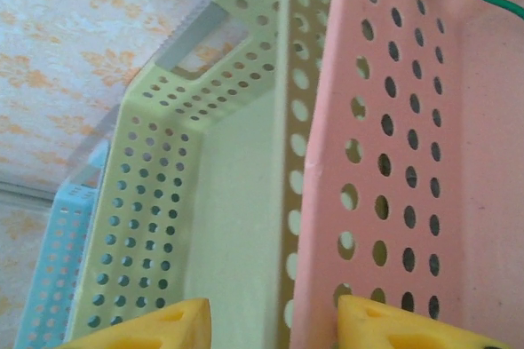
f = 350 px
Input: Are my finger tips less than 3 centimeters off from the pink basket @ (x=383, y=148)? Yes or no?
Output: No
Input: What distance is the yellow-green basket @ (x=152, y=175) from the robot's fingertips?
Output: 23.4 centimeters
